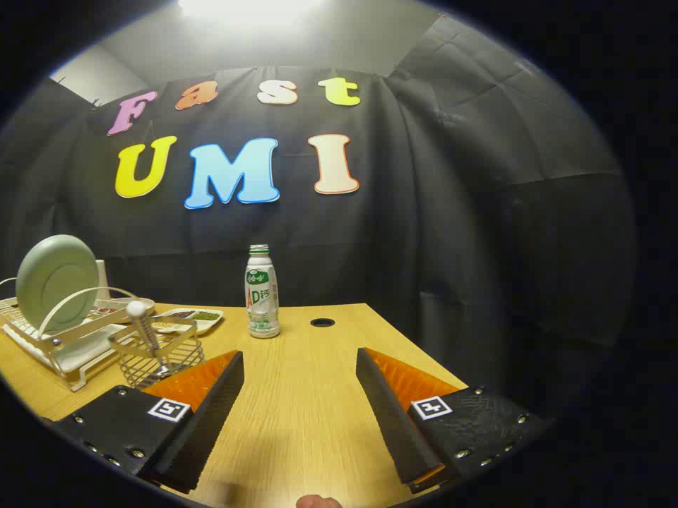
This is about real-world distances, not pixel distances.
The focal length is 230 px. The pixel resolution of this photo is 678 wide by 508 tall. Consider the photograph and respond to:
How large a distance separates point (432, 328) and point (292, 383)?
60.3cm

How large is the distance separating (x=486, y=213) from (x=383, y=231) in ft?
1.222

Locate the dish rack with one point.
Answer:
(57, 339)

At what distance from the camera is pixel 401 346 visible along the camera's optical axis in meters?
0.358

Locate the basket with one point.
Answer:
(159, 360)

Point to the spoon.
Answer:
(143, 326)

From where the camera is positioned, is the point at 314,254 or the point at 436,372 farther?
the point at 314,254

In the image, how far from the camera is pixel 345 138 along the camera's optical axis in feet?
2.614

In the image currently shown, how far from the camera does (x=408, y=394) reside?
0.282 ft

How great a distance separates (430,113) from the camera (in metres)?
0.690

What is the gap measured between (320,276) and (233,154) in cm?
59.7

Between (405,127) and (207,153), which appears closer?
(207,153)

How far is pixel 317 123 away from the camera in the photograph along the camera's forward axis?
781 mm

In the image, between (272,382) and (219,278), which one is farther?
(219,278)

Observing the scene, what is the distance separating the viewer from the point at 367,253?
0.796 meters

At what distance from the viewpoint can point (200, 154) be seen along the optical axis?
2.199 ft

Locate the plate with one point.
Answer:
(57, 283)

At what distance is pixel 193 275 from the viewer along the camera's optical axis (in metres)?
0.661

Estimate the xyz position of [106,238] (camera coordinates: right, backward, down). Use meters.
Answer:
(-0.897, -0.555, -0.086)

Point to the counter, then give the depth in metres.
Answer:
(297, 416), 0.171 metres

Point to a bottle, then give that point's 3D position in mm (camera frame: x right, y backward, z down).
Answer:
(262, 293), at (-133, -382, 79)

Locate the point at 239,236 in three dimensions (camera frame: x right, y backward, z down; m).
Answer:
(-0.321, -0.704, -0.070)

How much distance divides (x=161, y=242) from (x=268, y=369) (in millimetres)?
674
